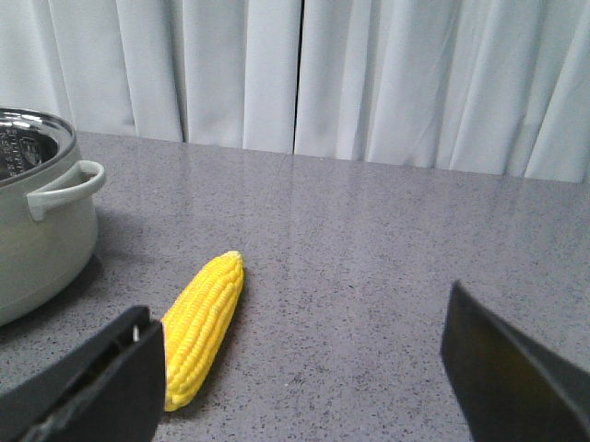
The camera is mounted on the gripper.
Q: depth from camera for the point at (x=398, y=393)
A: 356 mm
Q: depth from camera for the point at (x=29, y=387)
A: 78 mm
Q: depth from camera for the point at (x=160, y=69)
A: 751 mm
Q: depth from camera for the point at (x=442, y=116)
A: 734 mm
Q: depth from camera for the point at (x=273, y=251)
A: 519 mm
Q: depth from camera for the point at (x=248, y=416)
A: 330 mm
